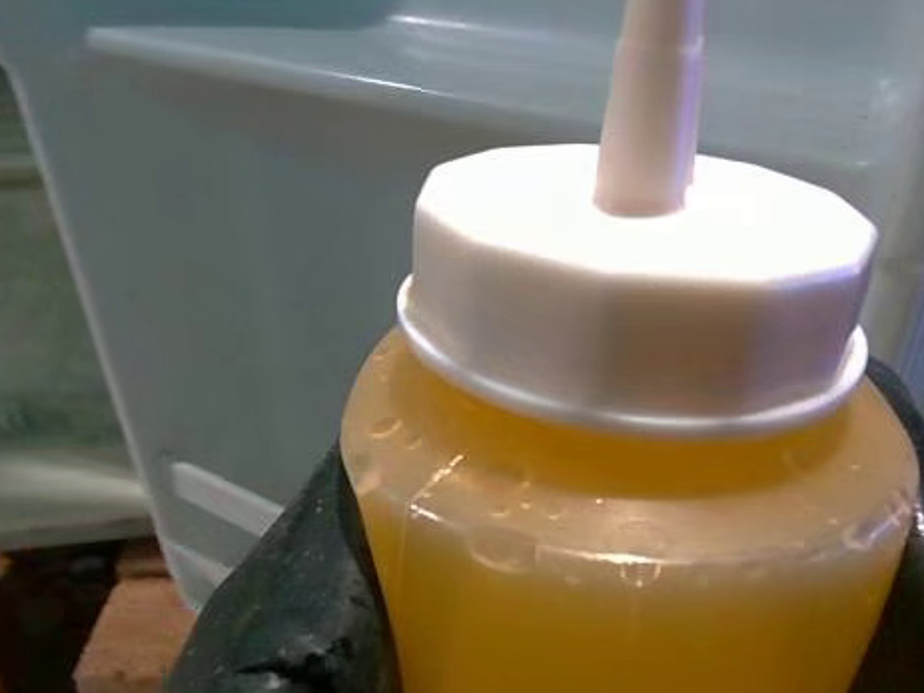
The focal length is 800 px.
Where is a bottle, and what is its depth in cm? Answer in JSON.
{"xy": [631, 466], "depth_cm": 5.8}
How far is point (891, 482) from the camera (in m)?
0.063
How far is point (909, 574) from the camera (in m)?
0.062
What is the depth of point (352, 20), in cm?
31.3
